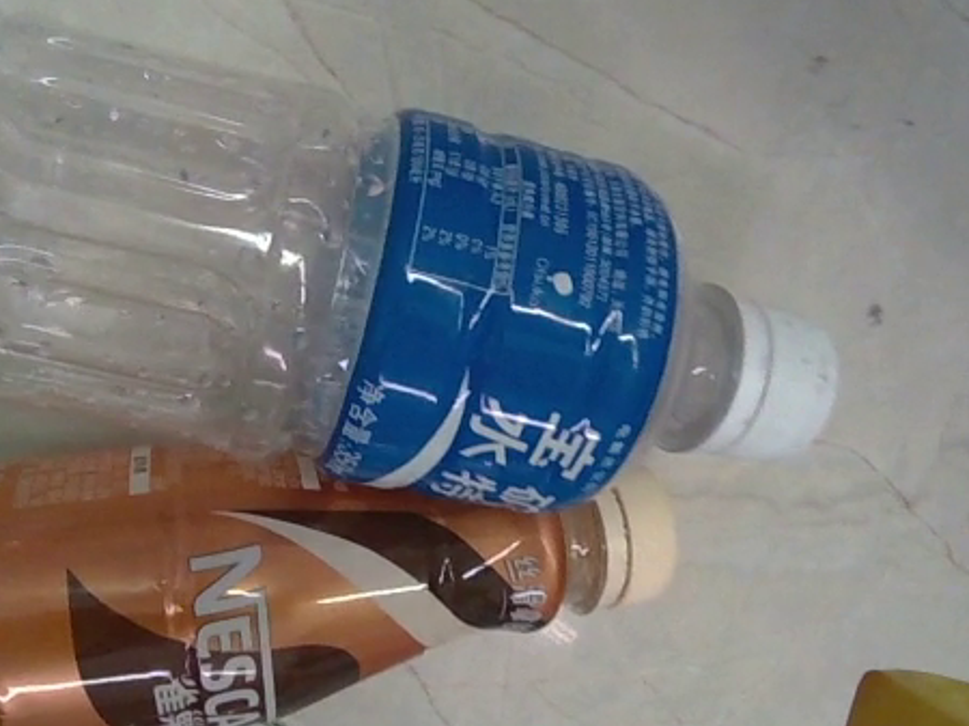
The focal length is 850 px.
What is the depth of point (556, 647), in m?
0.222
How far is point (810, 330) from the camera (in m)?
0.149
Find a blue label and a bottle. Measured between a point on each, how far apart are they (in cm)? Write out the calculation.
Blue label: pixel (515, 347), depth: about 12.2 cm
Bottle: pixel (160, 244), depth: about 17.3 cm
Difference across the image: about 7.1 cm
Depth difference = 17.3 - 12.2 = 5.1 cm
Total distance = sqrt(difference across the image^2 + depth difference^2) = sqrt(7.1^2 + 5.1^2) = 8.7 cm
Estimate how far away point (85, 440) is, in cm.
18.8
